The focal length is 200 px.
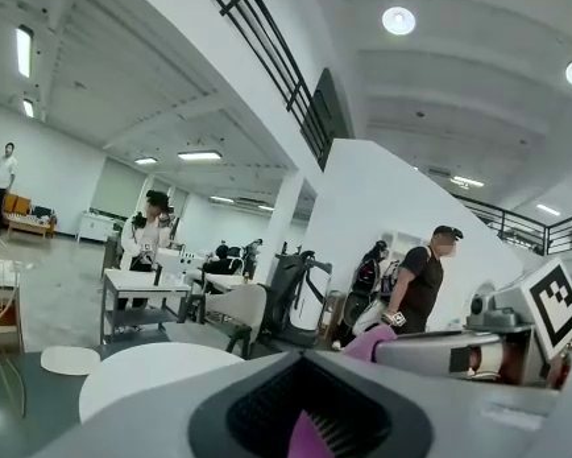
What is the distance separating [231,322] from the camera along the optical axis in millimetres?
1186

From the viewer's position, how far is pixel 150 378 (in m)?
0.369

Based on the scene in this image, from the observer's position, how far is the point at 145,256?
1954mm

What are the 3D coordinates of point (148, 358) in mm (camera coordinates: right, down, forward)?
(-405, 357, 438)

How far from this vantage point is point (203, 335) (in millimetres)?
1087

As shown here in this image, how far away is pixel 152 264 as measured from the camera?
78.60 inches

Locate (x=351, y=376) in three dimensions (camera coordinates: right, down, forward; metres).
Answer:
(0.028, 0.063, 0.069)

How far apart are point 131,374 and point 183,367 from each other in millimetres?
153

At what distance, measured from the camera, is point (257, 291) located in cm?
128.7

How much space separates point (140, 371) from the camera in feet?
1.225

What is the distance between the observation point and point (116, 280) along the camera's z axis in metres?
1.376

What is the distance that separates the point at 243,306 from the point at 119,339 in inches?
50.18

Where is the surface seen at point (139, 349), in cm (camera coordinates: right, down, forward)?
(-45.2, 34.5, 45.9)

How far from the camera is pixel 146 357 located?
0.441 m
